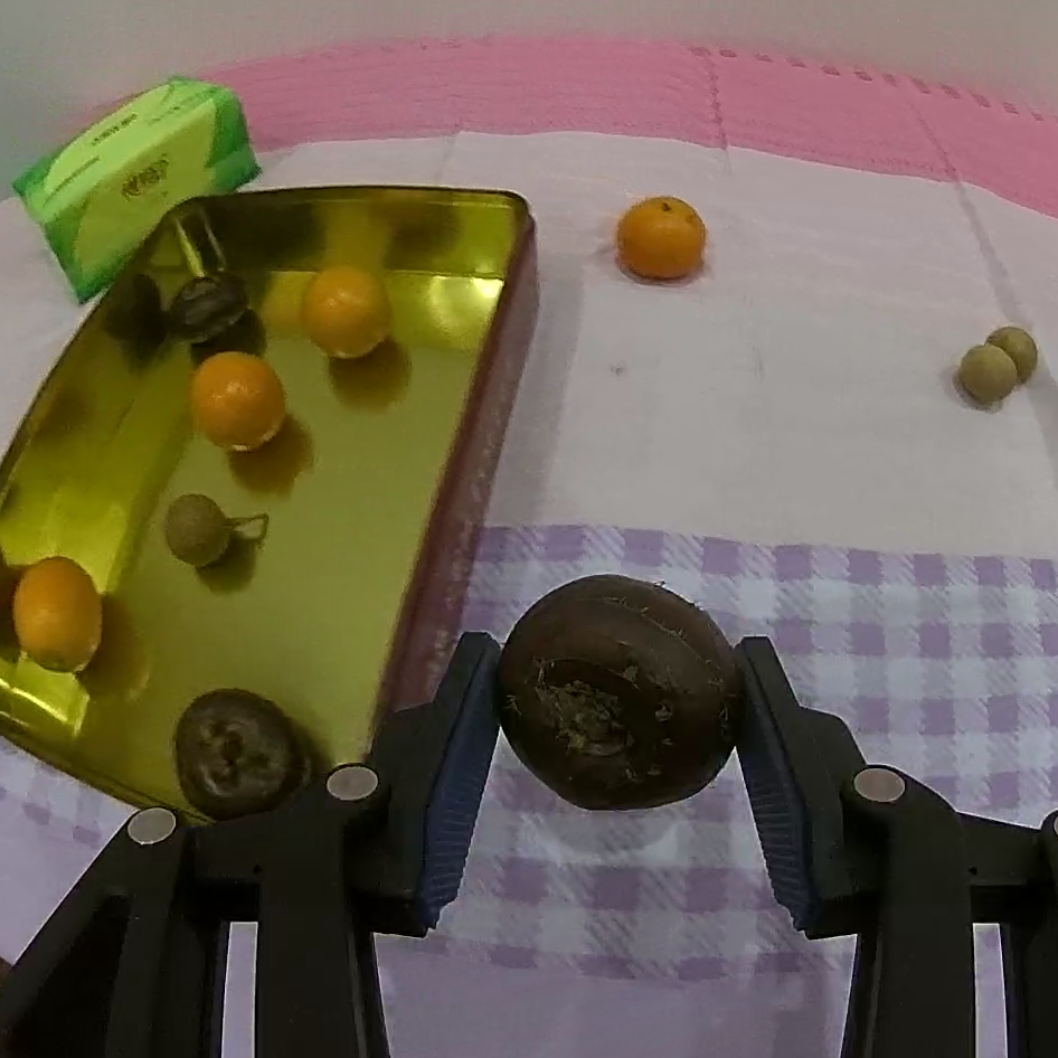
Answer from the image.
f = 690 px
[INFO] gripper opening for the dark brown fruit at pixel (619, 692): 3.7 centimetres
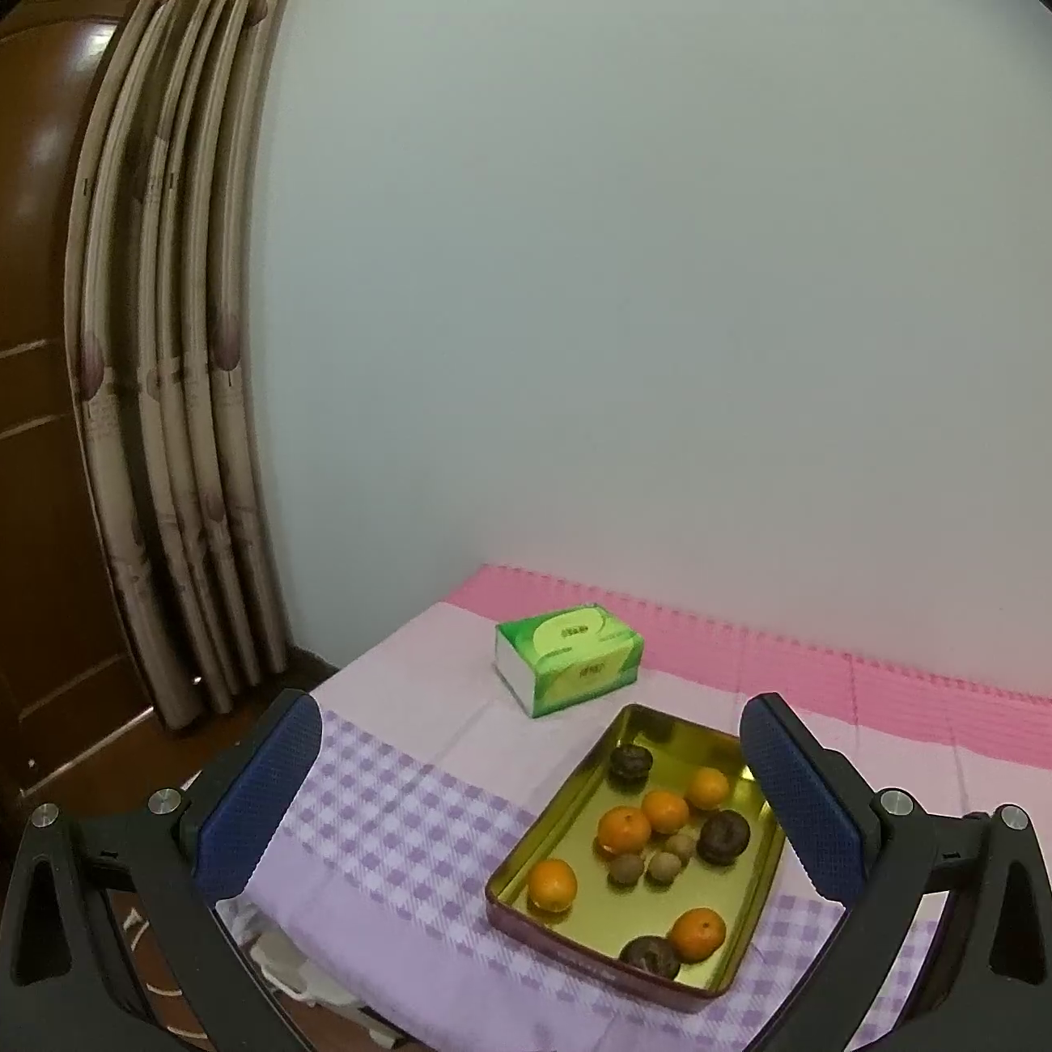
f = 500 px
[INFO] gripper opening for the green tissue box at pixel (570, 658): 10.1 centimetres
